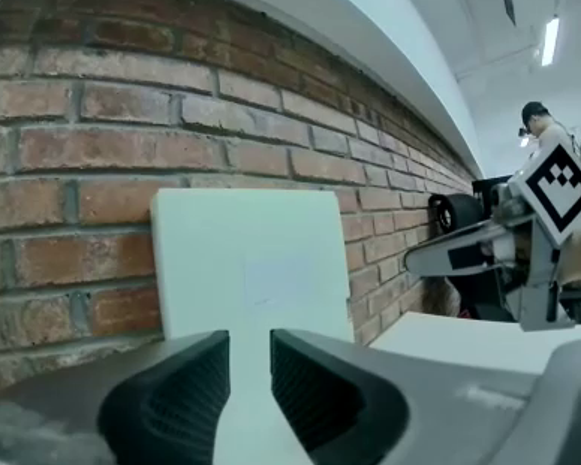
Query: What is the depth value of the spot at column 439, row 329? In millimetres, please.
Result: 506 mm
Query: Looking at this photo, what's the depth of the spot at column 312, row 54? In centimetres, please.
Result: 42.9 cm
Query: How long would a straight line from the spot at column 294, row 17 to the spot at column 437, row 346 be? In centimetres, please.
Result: 71.8 cm
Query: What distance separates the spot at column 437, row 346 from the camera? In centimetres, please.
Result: 44.2 cm
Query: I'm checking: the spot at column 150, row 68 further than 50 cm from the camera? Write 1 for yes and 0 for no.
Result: 0
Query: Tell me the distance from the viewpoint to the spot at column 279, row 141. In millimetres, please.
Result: 340 mm
